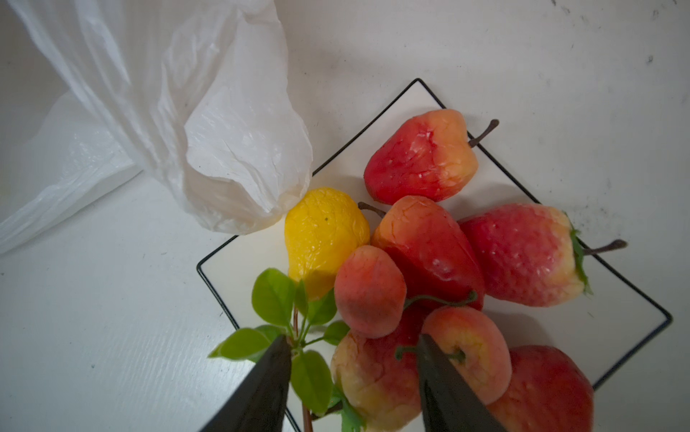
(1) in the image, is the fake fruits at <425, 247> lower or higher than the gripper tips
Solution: Higher.
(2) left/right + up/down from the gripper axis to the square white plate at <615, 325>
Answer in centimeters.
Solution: Right 16.1 cm, down 3.7 cm.
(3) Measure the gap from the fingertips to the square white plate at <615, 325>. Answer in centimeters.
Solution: 17.0 cm.
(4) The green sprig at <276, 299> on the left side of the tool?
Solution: Yes.
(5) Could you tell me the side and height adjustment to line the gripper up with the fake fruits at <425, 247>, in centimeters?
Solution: Right 4.0 cm, up 1.4 cm.
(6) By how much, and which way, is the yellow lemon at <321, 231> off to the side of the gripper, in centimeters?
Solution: Left 1.6 cm.
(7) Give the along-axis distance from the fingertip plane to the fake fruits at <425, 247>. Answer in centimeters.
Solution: 4.5 cm.
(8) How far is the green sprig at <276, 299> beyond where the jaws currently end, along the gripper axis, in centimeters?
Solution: 3.3 cm.
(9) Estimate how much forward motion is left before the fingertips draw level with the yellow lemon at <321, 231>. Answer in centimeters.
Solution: 5.5 cm.
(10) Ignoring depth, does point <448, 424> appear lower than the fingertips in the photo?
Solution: Yes.
